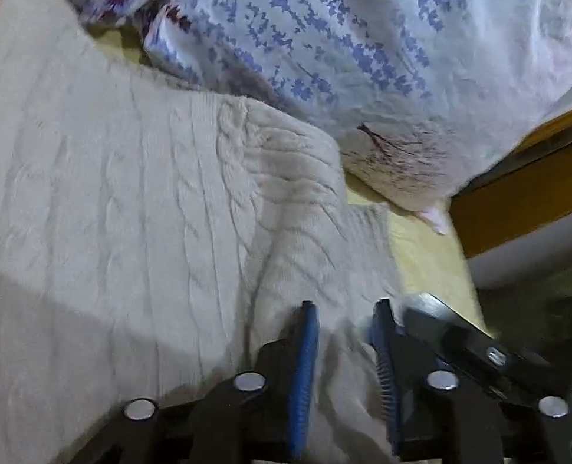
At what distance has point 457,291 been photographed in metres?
0.483

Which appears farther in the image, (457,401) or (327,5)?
(327,5)

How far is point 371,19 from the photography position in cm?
18.7

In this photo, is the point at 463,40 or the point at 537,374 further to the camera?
the point at 463,40

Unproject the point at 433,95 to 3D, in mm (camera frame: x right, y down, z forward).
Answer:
(107, -103, 243)

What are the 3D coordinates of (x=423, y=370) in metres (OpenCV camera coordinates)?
(0.033, 0.035, 0.082)

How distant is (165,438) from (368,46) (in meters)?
0.223

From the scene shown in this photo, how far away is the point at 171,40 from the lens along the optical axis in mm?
181

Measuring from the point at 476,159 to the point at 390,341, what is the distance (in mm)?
310

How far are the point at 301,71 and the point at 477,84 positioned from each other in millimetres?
148

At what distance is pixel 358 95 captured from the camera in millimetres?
230

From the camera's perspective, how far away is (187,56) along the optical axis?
18.7 centimetres

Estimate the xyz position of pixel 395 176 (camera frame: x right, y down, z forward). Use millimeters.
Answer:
(101, -51, 325)

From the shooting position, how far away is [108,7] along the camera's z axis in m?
0.155

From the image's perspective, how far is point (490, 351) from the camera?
4.64 inches

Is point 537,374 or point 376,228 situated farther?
point 376,228

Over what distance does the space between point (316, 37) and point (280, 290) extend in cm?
14.7

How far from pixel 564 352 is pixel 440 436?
171 mm

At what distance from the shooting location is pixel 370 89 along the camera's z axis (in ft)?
0.748

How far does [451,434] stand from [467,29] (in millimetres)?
252

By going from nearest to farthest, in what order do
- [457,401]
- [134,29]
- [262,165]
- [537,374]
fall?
[457,401] → [537,374] → [262,165] → [134,29]

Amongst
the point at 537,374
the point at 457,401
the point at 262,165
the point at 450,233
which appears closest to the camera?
the point at 457,401

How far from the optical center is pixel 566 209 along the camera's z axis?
1.250 m
